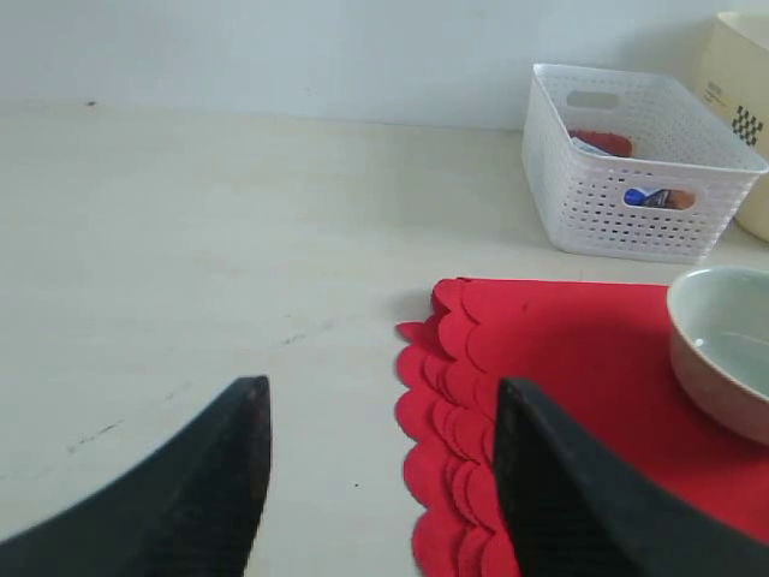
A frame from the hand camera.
Input: Left or right: which lateral move takes the gripper away from the bowl at 716,305?
Output: left
Input: in the frame, does the red cloth at 589,341 sit left or right of the bowl at 716,305?
Output: left
Input: Does a forward move of 21 inches leave the gripper's fingertips short of the bowl at 716,305? (Y/N)
Output: N
